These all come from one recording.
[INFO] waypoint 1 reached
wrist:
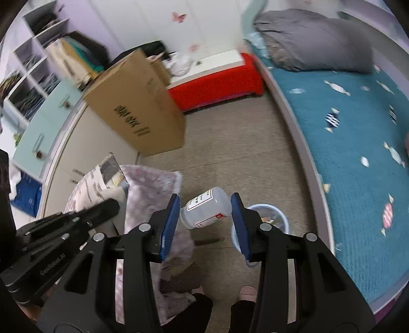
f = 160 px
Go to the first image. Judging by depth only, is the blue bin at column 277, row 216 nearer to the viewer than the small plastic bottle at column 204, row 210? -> No
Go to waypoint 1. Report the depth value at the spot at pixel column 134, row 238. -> That's 6.6 centimetres.
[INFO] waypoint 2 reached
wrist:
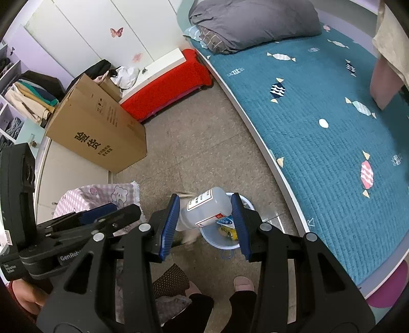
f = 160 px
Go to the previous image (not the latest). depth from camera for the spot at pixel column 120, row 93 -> Somewhere near 83.0 centimetres.
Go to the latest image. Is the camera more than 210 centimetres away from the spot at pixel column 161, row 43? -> No
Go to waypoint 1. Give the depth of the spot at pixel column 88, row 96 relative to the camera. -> The camera is 79.3 centimetres from the spot at pixel column 88, row 96.
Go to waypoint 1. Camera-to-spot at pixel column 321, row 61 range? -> Roughly 62.1 centimetres from the viewpoint.
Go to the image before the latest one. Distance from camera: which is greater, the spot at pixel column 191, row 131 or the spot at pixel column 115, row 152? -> I think the spot at pixel column 191, row 131.
